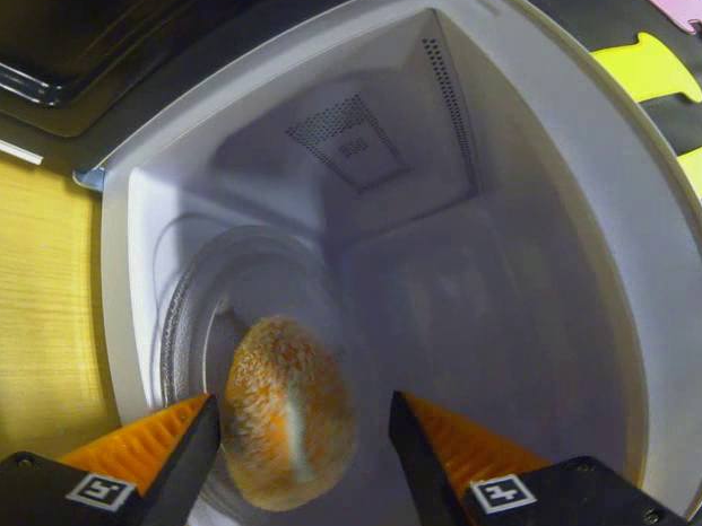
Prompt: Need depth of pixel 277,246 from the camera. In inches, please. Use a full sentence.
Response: Pixel 277,246 lies at roughly 9.9 in from the camera.

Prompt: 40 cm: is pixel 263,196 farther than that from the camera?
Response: no

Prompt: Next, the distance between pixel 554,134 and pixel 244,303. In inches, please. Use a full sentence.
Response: Pixel 244,303 lies at a distance from pixel 554,134 of about 7.3 in.

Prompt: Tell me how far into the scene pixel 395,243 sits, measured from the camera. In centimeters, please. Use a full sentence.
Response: The depth of pixel 395,243 is 34.4 cm.

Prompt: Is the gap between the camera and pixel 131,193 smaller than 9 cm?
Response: no

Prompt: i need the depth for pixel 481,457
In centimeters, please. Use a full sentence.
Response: Pixel 481,457 lies at roughly 9.2 cm from the camera.

